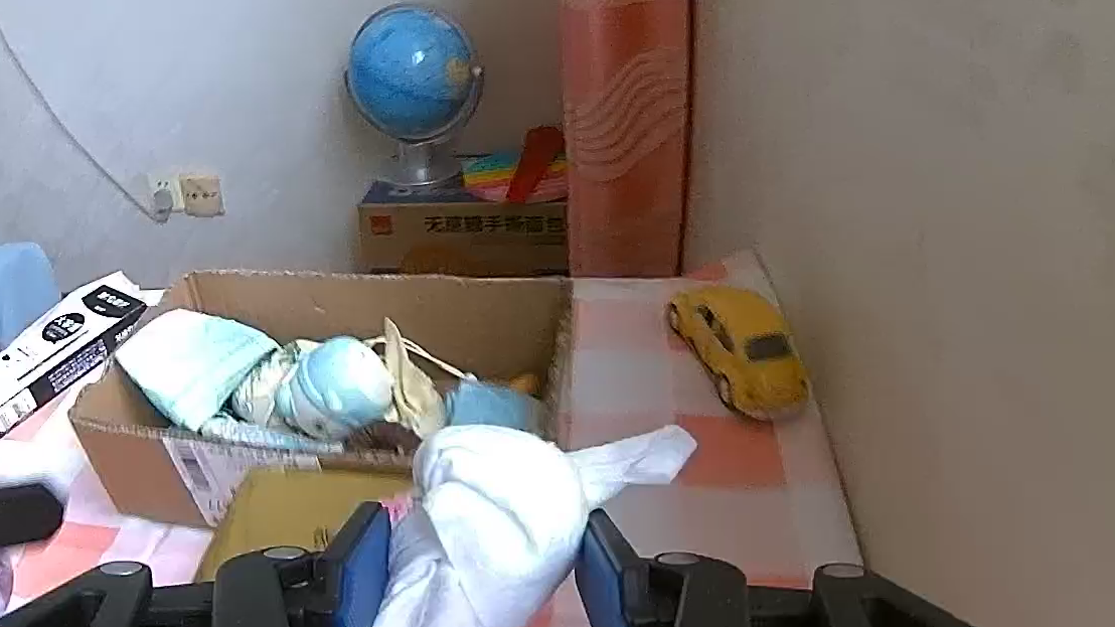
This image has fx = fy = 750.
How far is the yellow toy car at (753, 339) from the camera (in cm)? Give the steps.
True size ≈ 5.3 cm
Opposite edges: (707, 372), (784, 318)
Size in the image = √((784 - 707)² + (372 - 318)²) = 94 px
Distance from the camera = focal length · true size / size in the image = 750 · 5.3 / 94 = 42.3 cm
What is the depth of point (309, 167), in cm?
135.0
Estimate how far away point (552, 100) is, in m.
1.24
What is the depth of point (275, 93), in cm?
127.4
